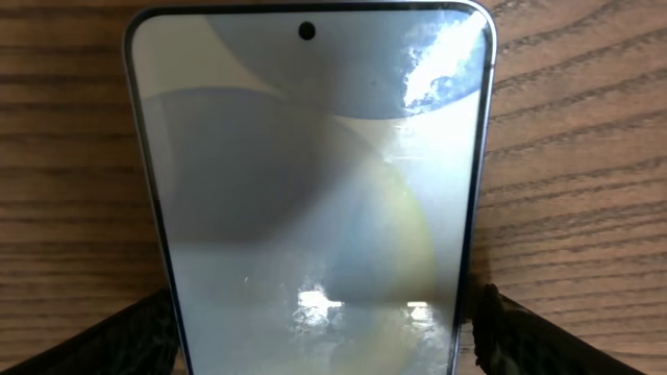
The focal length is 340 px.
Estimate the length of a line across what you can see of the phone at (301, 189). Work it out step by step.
Real size ≈ 7.6 cm
Edges: (150, 192), (478, 187)
Apparent size = √((478 - 150)² + (192 - 187)²) = 328 px
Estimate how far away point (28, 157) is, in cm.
8.1
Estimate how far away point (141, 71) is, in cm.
7.0
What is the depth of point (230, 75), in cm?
6.9
